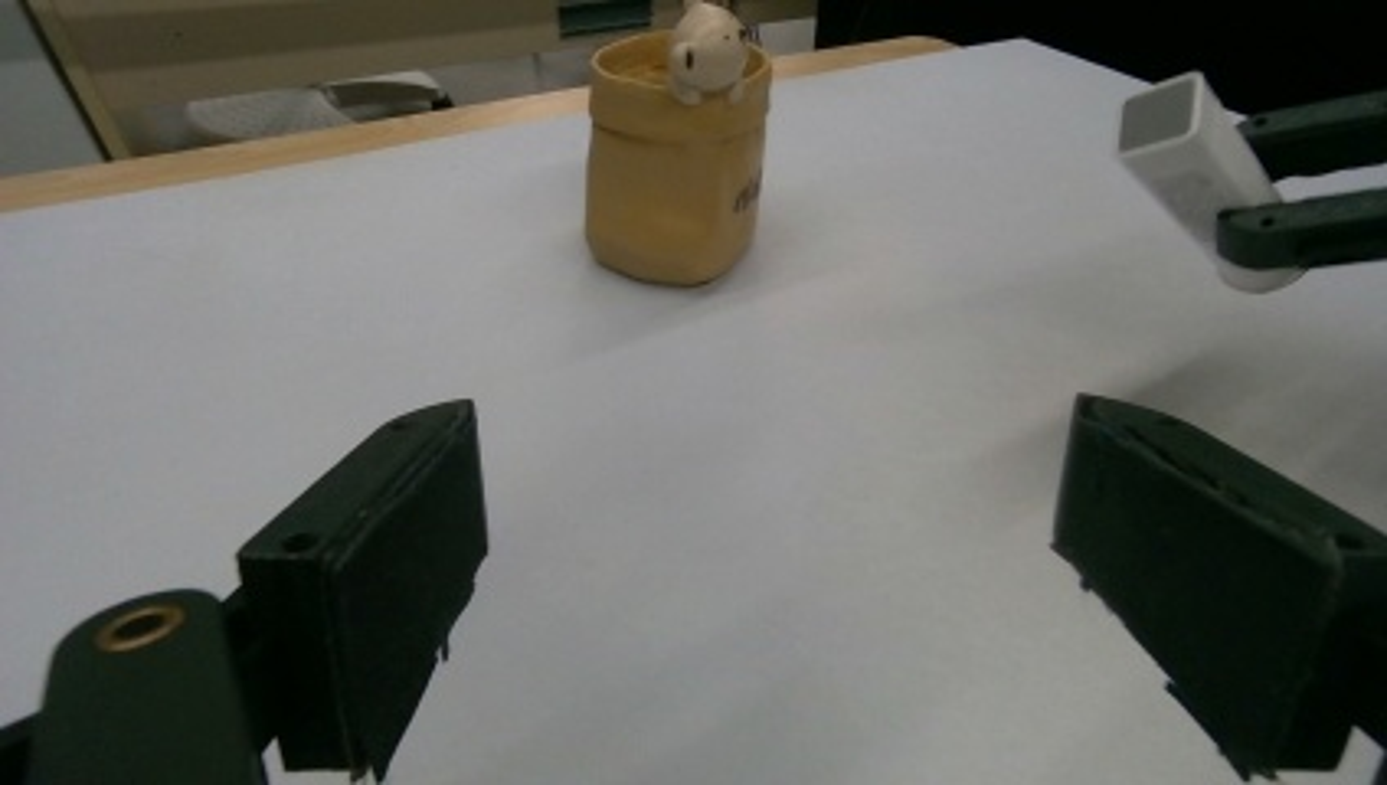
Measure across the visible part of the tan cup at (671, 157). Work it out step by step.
Actual span ≈ 6.7 cm
Edge pixels: (589, 151), (761, 165)
Span in the image = sqrt((761 - 589)^2 + (165 - 151)^2) = 173 px
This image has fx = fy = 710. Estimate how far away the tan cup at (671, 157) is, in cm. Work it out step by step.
Depth = focal length * actual span / span in the image = 710 * 6.7 / 173 = 27.5 cm
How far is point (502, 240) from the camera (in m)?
0.313
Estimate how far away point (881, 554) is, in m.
0.198
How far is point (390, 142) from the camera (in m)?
0.426
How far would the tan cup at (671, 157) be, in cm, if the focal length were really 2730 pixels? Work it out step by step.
Depth = focal length * actual span / span in the image = 2730 * 6.7 / 173 = 105.7 cm
